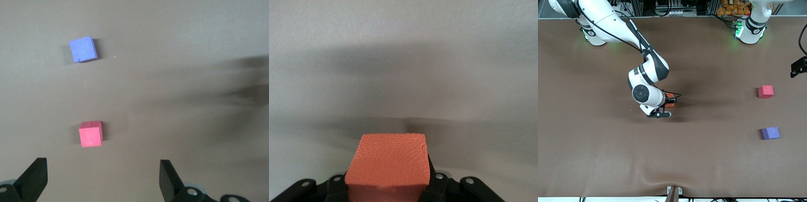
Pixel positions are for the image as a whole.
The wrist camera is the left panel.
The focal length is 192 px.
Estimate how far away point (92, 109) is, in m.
0.610
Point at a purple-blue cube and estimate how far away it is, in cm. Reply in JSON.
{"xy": [82, 49], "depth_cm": 52.0}
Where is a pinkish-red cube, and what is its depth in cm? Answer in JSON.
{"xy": [89, 134], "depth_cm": 56.7}
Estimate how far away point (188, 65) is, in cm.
58.1
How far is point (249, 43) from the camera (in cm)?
56.8
